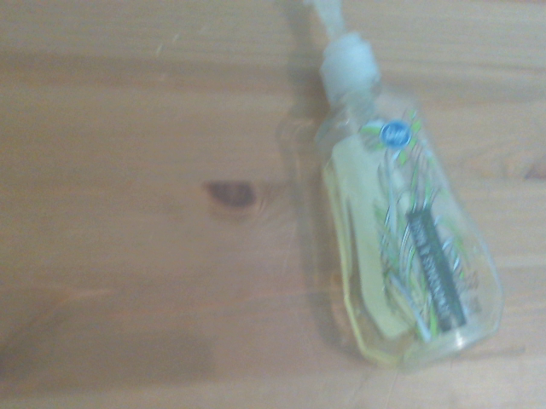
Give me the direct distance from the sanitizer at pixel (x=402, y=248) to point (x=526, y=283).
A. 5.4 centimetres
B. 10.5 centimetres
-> B
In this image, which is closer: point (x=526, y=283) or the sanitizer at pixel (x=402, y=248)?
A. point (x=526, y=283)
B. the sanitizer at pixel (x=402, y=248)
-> B
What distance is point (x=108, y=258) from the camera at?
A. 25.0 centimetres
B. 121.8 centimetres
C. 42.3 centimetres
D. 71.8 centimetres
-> A
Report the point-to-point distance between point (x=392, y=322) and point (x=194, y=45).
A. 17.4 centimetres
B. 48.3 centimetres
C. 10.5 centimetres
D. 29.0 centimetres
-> A
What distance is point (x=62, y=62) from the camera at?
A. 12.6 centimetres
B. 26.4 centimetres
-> B
